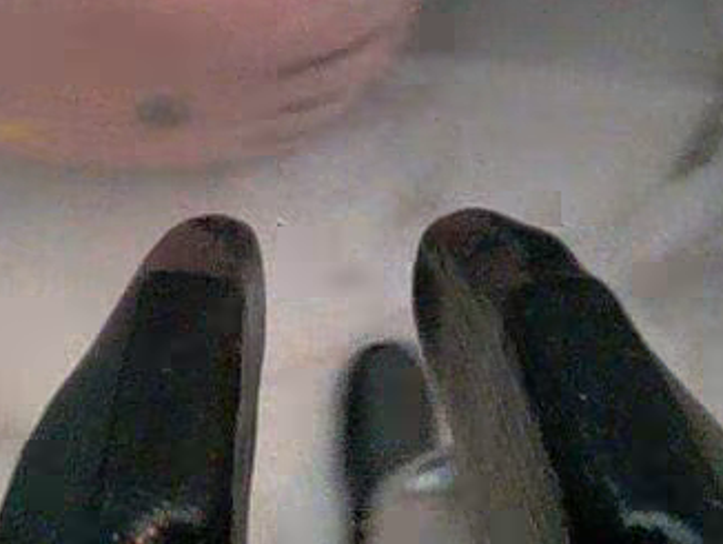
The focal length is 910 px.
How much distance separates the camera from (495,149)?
68.9 centimetres

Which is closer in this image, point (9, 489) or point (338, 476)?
point (9, 489)

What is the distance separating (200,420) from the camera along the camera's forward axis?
0.064 m

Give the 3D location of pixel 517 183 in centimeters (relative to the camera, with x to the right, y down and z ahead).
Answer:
(11.6, -6.7, 68.4)

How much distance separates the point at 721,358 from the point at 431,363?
0.614 meters

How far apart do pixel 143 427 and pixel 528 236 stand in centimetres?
4.4

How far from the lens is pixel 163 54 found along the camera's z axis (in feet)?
1.466

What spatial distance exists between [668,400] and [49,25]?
16.29 inches

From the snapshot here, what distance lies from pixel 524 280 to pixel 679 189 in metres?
0.646

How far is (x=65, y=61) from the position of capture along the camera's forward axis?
450 millimetres

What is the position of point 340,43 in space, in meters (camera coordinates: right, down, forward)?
(-0.012, -0.128, 0.496)

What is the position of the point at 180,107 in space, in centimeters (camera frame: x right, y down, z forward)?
(-10.6, -9.6, 51.7)

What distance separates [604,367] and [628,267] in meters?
0.627

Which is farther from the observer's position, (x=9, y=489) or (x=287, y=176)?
(x=287, y=176)

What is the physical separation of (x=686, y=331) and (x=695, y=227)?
0.252 ft

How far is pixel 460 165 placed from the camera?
2.241 feet

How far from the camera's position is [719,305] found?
2.187ft

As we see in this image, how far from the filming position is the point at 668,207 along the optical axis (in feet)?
2.233

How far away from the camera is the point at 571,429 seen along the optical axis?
65 millimetres

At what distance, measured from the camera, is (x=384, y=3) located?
494mm
